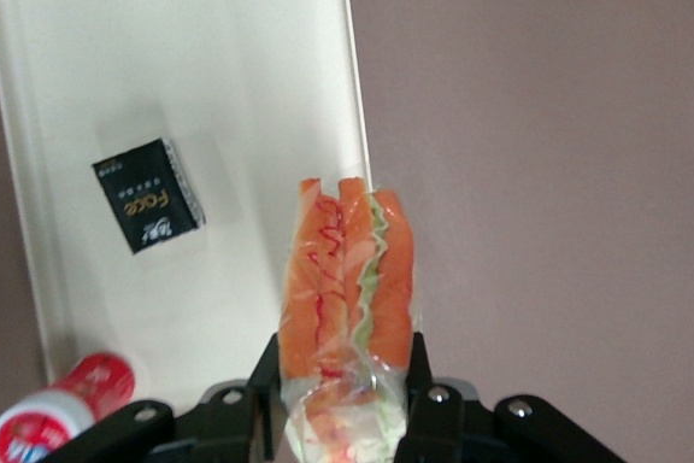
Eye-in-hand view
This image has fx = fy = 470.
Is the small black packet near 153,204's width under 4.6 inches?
yes

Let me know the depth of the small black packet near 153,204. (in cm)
Close to 33.6 centimeters.

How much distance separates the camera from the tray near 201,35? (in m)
Around 0.359 meters.

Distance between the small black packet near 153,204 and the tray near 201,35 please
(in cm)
13.5 centimeters

